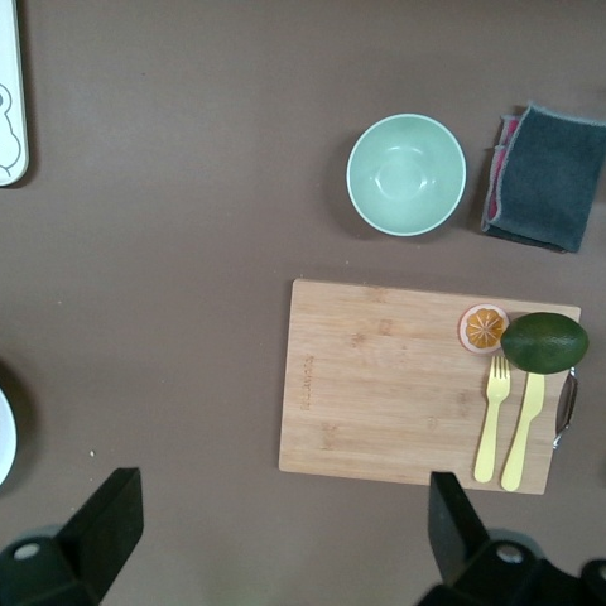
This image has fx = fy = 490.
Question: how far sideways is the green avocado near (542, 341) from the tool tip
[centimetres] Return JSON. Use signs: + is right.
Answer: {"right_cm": 23.9}

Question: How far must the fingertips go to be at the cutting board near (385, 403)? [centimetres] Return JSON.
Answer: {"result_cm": 42.4}

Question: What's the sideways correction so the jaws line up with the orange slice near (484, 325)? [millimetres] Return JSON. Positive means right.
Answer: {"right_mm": 197}

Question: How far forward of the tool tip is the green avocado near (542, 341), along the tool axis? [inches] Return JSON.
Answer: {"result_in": 13.1}

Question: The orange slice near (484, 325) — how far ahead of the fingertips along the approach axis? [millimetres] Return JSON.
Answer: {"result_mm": 387}

